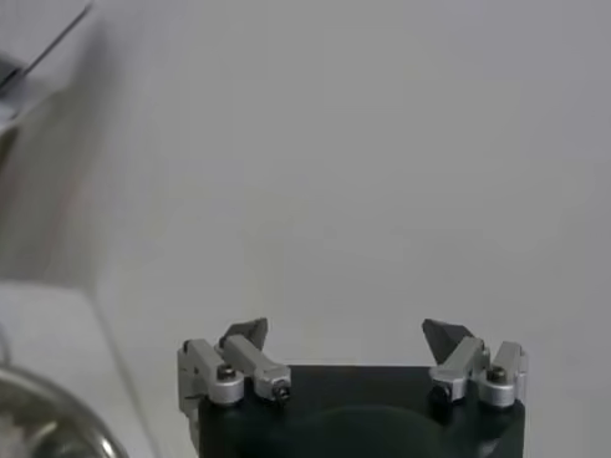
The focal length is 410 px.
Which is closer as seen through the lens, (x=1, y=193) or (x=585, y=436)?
(x=585, y=436)

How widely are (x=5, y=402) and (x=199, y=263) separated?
0.316m

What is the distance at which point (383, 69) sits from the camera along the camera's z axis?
453 mm

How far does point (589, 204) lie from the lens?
0.300 metres

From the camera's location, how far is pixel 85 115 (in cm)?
104.9

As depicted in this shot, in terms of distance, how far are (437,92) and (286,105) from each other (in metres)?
0.226

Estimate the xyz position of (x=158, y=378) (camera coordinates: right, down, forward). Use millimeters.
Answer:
(-221, 226, 624)

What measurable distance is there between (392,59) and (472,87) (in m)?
0.107

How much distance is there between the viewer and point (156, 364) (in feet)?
2.089

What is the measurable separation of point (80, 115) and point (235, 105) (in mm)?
629

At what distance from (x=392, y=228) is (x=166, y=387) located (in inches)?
16.62

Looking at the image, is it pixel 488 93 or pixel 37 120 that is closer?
pixel 488 93

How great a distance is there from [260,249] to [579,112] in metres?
0.382

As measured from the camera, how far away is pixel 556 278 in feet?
1.002

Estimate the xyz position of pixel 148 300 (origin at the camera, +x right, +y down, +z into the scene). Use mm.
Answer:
(-259, 119, 688)

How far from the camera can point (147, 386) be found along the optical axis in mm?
637

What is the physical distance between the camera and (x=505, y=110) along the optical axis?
35.6cm

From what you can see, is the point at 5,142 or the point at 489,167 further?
the point at 5,142

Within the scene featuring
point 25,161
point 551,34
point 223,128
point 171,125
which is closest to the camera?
point 551,34

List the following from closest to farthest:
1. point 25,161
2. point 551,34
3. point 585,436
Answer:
point 585,436, point 551,34, point 25,161

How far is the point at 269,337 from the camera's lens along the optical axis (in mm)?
500

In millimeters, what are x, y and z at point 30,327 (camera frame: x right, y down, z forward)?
(-430, 155, 657)

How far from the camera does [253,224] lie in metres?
0.565
